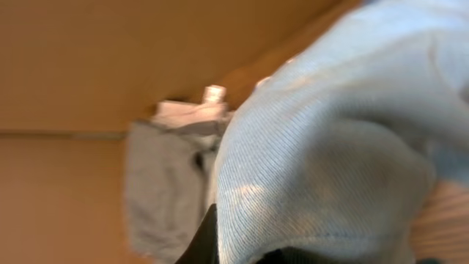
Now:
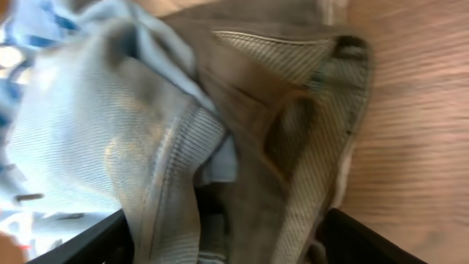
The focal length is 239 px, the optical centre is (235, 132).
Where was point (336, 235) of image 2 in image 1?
on the gripper
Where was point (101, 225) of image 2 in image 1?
on the gripper
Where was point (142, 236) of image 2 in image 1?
moved
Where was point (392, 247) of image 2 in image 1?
on the gripper
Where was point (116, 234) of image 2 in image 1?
on the gripper
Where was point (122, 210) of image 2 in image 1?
on the gripper
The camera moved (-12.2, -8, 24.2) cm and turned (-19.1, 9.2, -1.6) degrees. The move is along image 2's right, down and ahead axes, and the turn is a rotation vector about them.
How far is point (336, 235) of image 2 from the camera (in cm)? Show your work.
Match in image 1: it moves with the camera, so can't triangulate
Depth by eye ≈ 8.4 cm
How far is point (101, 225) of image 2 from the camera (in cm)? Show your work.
Match in image 1: it moves with the camera, so can't triangulate
Depth by eye ≈ 7.2 cm
